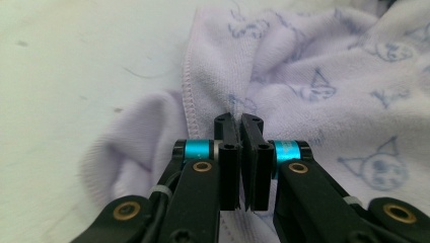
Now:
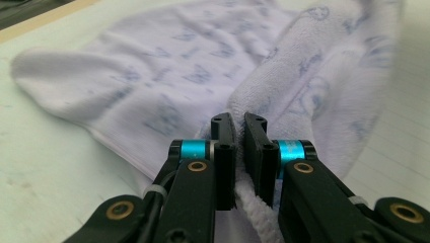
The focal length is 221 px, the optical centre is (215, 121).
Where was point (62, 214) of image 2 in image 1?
[27, 229]
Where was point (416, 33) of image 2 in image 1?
out of view
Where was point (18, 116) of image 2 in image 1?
out of view
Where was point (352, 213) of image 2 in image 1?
on the gripper
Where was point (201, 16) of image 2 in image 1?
out of view
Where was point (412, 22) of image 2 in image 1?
out of view
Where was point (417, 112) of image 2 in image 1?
out of view
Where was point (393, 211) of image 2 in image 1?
on the gripper
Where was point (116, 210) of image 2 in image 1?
on the gripper
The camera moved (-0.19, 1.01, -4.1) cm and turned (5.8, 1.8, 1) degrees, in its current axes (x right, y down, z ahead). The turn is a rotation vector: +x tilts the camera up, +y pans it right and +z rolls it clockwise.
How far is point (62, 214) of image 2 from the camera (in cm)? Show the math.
Match in image 1: (27, 229)
Lens distortion: small
Corrected for the turn = (27, 229) rotated by (-5.8, -1.8, -1) degrees = (5, 266)
Parallax in x = 5 - 62 = -57 px
Pixels from centre = 5 - 215 = -210 px
Depth = (focal length * move right - pixels from centre * move ahead) / parallax = (221 * (-0.19) - (-210) * (-4.1)) / (-57) = (-41.99 - 861) / (-57) = -902.99 / (-57) = 15.8 cm
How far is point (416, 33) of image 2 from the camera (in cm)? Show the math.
Match in image 1: out of view, so can't triangulate
Depth ≈ 31.4 cm
